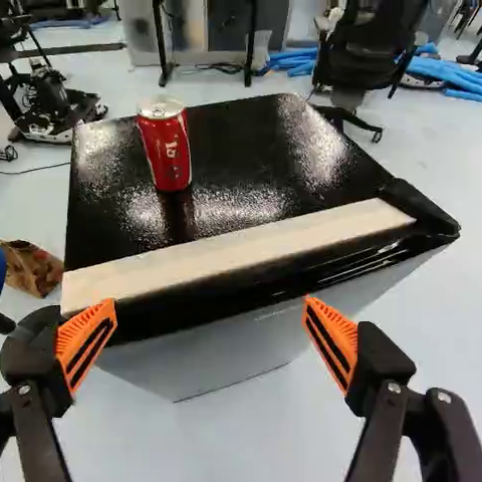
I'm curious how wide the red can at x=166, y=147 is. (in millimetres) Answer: About 56 millimetres.
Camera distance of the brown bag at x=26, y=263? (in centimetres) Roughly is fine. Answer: Close to 95 centimetres.
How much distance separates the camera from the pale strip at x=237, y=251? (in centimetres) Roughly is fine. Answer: Roughly 28 centimetres from the viewpoint.
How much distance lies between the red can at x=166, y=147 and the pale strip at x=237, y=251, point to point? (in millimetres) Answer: It's about 150 millimetres.
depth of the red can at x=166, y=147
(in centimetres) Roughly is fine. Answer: 29 centimetres.
